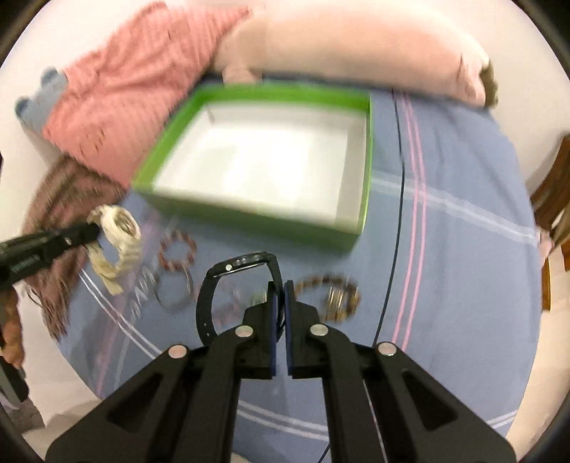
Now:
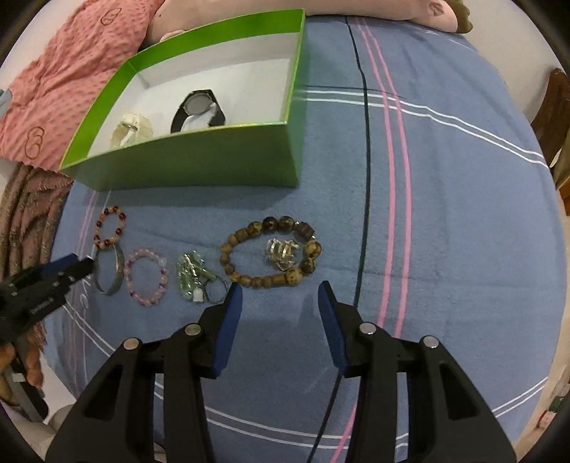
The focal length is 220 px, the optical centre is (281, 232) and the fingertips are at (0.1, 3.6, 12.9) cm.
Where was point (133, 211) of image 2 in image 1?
[202, 241]
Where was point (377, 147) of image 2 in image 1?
[405, 229]
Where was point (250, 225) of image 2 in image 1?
[315, 279]
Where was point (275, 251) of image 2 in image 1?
[332, 298]
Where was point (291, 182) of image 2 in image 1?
[345, 249]
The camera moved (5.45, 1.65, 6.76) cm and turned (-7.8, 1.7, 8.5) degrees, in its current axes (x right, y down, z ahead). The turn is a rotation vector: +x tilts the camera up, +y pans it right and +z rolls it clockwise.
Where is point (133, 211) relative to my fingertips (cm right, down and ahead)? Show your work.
Match in image 1: (202, 241)
Lens distortion: too large to triangulate
Estimated depth ≈ 19.4 cm
Right of the camera ≈ -15.7 cm
Down from the camera ≈ -2.2 cm
Offset = (right, down, depth) - fingertips = (-15.7, -2.2, 19.4) - (0.1, 3.6, 12.9) = (-15.8, -5.8, 6.5) cm
If I closed now, would that point be between the fingertips? no
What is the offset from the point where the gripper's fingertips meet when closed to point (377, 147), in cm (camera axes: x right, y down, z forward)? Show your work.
Match in image 1: (405, 229)
Lens distortion: too large to triangulate
Estimated depth ≈ 16.8 cm
Right of the camera ≈ 8.4 cm
Down from the camera ≈ -7.4 cm
Offset = (right, down, depth) - fingertips = (8.4, -7.4, 16.8) - (0.1, 3.6, 12.9) = (8.3, -11.0, 3.9) cm
If I closed now, would that point be between the fingertips? no
